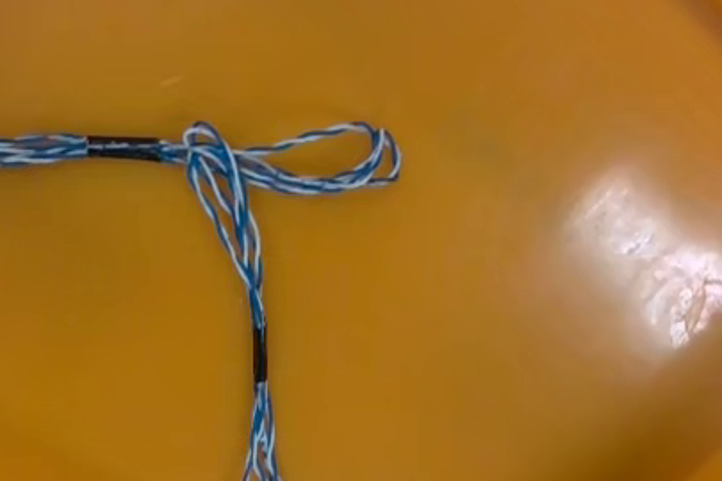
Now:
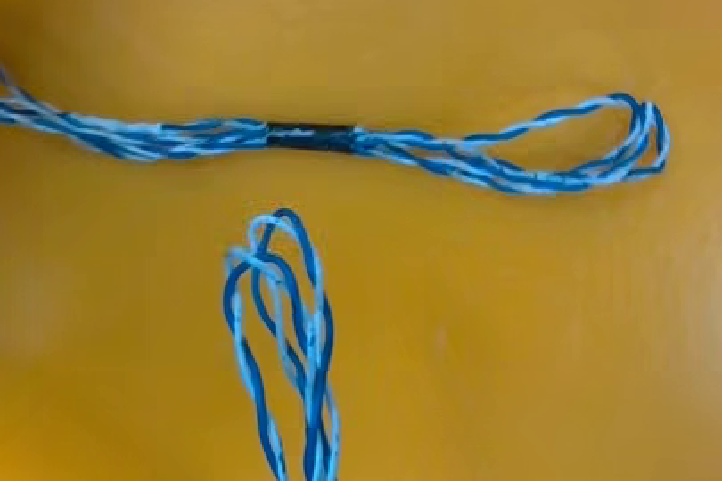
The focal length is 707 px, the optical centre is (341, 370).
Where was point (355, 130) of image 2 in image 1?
[161, 142]
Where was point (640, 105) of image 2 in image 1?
[376, 131]
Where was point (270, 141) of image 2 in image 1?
[90, 152]
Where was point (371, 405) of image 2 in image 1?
[190, 363]
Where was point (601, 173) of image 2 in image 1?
[351, 180]
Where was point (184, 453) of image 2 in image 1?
[34, 412]
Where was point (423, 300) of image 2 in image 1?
[225, 278]
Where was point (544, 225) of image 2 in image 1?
[313, 218]
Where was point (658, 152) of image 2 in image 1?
[393, 166]
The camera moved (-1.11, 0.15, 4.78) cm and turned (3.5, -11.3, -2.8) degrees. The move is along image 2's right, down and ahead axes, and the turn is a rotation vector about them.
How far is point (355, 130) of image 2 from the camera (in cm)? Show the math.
Same point in image 1: (161, 142)
Lens distortion: small
Without the rotation = (161, 142) rotated by (-3.5, 11.3, 2.8) degrees = (316, 190)
Shift in y = 190 - 130 = 60 px
Pixels from centre = 190 - 370 = -180 px
Depth = (focal length * move down - pixels from centre * move ahead) / shift = (707 * 0.15 - (-180) * 4.78) / 60 = (106.05 - (-860.4)) / 60 = 966.45 / 60 = 16.1 cm
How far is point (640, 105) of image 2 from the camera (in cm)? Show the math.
Same point in image 1: (376, 131)
Lens distortion: small
Without the rotation = (376, 131) rotated by (-3.5, 11.3, 2.8) degrees = (528, 177)
Shift in x = 528 - 640 = -112 px
Pixels from centre = 528 - 341 = 187 px
Depth = (focal length * move right - pixels from centre * move ahead) / shift = (707 * (-1.11) - 187 * 4.78) / (-112) = (-784.77 - 893.86) / (-112) = -1678.63 / (-112) = 15.0 cm
